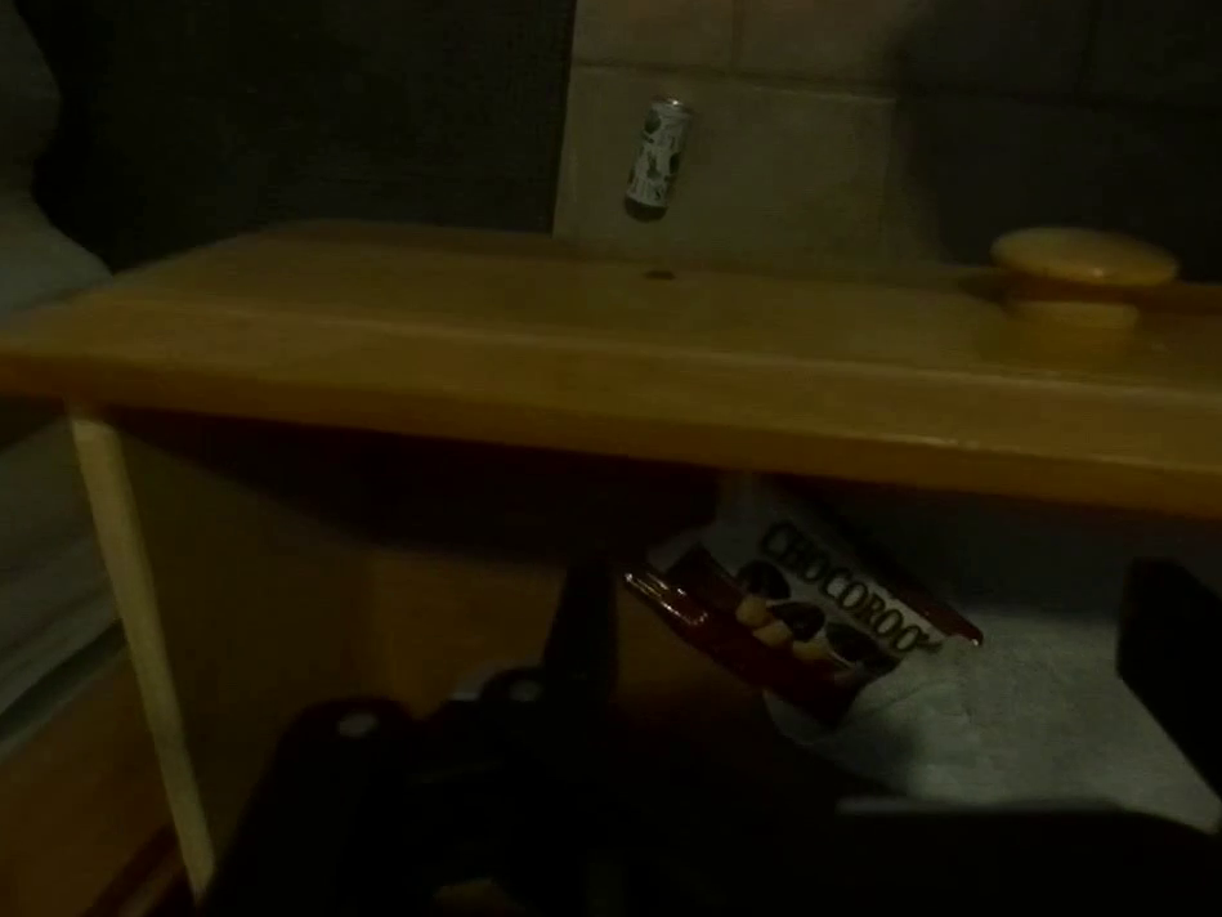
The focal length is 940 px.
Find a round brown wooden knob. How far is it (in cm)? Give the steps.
Pixel: (1077, 268)
Edges: (1005, 268), (1156, 285)
Apparent span = sqrt((1156 - 1005)^2 + (285 - 268)^2) = 152 px
Physical span ≈ 3.6 cm
Depth = focal length * physical span / apparent span = 940 * 3.6 / 152 = 22.3 cm
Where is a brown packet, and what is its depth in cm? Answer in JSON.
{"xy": [789, 603], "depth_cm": 34.1}
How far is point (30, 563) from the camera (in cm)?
94.8
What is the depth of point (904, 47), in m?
0.838
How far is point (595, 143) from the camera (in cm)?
90.3
